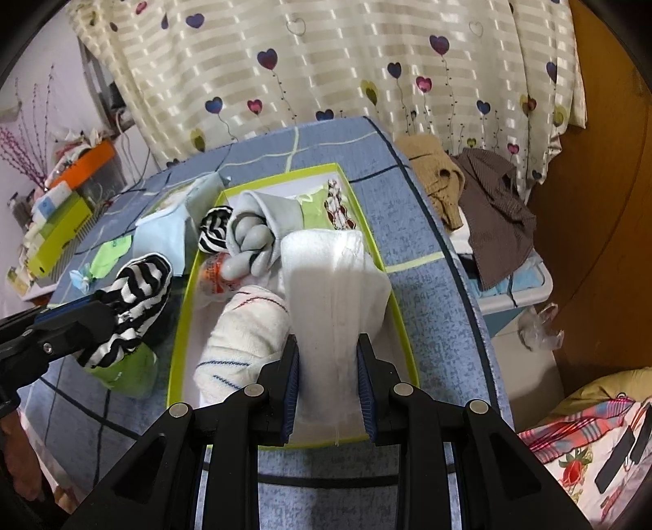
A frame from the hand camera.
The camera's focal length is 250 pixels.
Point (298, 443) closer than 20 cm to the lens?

Yes

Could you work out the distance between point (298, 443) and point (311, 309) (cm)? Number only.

8.1

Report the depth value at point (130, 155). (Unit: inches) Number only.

24.2

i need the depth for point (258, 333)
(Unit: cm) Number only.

13.9

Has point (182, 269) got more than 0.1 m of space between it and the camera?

Yes

